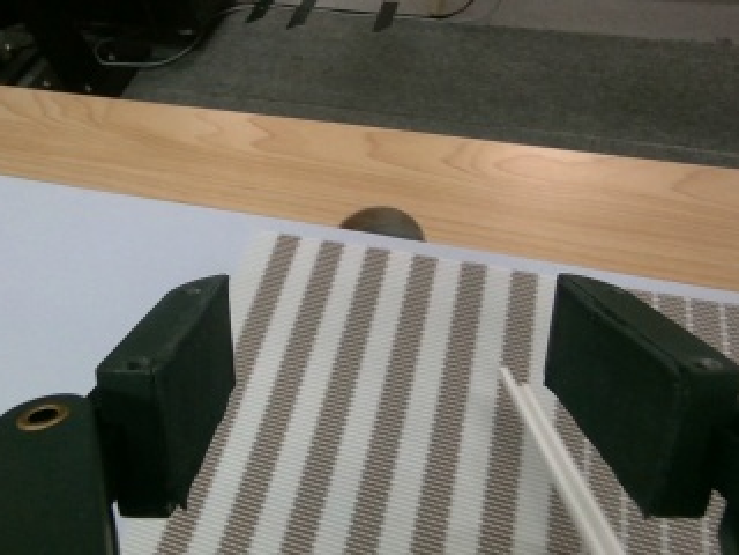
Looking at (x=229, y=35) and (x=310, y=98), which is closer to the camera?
(x=310, y=98)

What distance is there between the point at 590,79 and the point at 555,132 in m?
0.21

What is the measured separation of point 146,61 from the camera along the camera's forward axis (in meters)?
1.38

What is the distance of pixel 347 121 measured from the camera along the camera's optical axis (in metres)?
1.23

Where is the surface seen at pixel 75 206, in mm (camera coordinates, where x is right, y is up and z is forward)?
(-164, 39, 272)

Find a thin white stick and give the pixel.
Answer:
(555, 461)

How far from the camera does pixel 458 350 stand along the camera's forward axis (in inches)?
8.39

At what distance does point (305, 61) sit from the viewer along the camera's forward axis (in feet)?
4.46

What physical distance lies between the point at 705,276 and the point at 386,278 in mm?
154

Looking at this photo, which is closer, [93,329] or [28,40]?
[93,329]

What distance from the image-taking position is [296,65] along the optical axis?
1.35 meters

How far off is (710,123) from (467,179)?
1152mm

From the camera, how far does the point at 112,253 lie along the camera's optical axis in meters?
0.25

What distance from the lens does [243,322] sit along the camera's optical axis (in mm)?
228

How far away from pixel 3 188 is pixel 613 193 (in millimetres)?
347

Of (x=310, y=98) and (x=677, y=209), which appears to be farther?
(x=310, y=98)

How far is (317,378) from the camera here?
0.693 ft

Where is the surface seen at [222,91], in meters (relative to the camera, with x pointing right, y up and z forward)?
(-0.393, 0.498, 1.324)
